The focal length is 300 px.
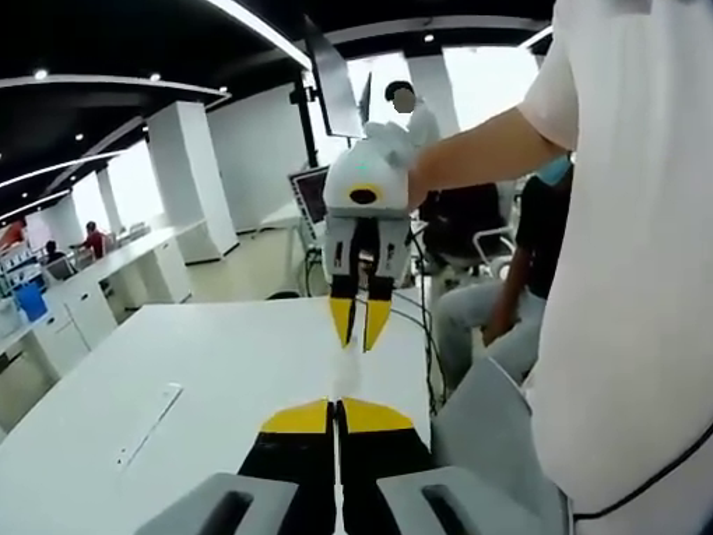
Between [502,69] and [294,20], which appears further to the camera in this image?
[502,69]

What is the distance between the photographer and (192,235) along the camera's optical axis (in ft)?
13.089

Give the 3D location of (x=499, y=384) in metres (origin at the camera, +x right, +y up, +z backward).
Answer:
(0.193, -0.155, -0.338)

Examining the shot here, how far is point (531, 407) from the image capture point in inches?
10.43

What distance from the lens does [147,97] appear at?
9.474ft

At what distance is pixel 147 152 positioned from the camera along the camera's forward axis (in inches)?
160.00

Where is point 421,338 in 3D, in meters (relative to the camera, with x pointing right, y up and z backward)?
(0.155, -0.168, -0.674)

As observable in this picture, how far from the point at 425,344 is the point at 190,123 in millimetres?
4602

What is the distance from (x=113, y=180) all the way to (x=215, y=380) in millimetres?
6173

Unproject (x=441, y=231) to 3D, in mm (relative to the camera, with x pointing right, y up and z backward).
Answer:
(599, 252, -2020)

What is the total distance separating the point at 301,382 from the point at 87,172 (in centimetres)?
720.4

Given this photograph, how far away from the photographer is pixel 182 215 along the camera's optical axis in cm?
392.5

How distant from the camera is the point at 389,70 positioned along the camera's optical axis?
12.461 ft

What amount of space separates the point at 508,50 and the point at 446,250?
3.938 metres

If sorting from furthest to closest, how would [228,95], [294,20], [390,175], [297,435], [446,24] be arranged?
[228,95]
[446,24]
[294,20]
[390,175]
[297,435]

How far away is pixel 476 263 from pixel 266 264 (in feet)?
8.452

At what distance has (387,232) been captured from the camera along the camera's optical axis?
280 mm

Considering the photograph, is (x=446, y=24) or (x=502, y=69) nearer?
(x=446, y=24)

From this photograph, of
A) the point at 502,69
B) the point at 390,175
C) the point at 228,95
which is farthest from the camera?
the point at 228,95

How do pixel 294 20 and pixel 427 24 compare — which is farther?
pixel 427 24

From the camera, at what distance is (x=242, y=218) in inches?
195.85

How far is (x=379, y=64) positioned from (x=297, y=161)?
2.073m

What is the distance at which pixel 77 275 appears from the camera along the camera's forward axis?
2232mm
